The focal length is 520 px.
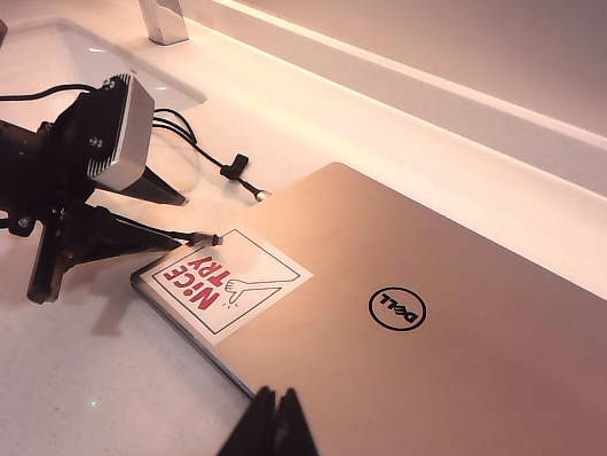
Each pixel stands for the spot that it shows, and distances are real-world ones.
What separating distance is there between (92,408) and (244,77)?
49.6cm

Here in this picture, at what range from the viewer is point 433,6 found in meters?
0.55

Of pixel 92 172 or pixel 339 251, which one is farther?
pixel 339 251

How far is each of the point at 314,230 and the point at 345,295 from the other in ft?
0.24

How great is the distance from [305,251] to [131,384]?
0.15m

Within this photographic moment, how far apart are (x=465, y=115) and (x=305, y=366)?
0.37 m

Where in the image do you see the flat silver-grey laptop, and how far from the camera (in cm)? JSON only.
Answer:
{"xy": [458, 392], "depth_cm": 31.3}

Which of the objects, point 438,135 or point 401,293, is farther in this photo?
point 438,135

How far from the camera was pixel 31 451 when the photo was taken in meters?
0.30

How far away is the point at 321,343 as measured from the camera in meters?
0.34

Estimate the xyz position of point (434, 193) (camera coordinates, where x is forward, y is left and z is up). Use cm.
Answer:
(50.5, -12.9, 3.4)

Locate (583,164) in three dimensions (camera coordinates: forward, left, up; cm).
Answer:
(49.9, -27.5, 6.2)

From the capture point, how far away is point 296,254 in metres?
0.41

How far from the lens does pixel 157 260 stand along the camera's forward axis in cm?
40.1

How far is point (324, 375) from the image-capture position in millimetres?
323

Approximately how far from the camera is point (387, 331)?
0.35 metres

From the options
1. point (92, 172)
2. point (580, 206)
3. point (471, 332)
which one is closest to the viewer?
point (92, 172)

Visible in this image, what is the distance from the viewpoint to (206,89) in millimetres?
674
